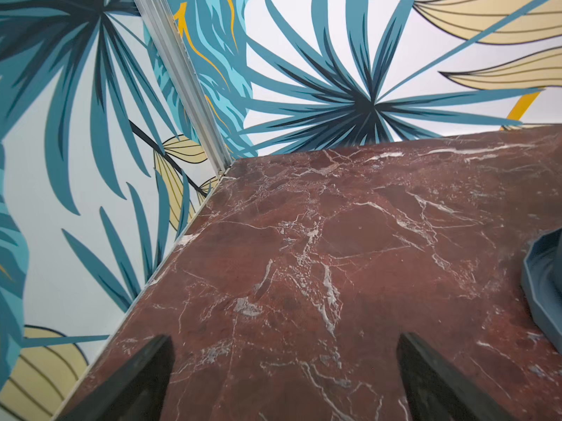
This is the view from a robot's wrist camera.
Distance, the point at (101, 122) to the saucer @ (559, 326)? Approx. 478 millimeters.
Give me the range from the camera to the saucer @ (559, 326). Approx. 152 millimeters.
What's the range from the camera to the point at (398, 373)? Approx. 168 millimeters.
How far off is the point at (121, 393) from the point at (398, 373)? Approx. 174 millimeters.
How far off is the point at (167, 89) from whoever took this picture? Approx. 412 millimeters.
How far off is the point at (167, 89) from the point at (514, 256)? Approx. 510 millimeters.
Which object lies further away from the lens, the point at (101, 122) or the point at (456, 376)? The point at (101, 122).
